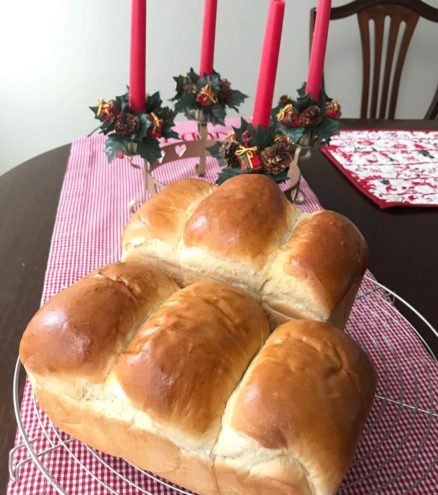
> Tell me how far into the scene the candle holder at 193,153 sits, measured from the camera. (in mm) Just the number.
898
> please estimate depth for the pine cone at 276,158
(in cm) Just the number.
70.6
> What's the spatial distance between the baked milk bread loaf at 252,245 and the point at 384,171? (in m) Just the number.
0.433
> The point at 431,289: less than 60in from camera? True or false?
true
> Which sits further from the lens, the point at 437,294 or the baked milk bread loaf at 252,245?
point at 437,294
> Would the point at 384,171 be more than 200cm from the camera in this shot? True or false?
false
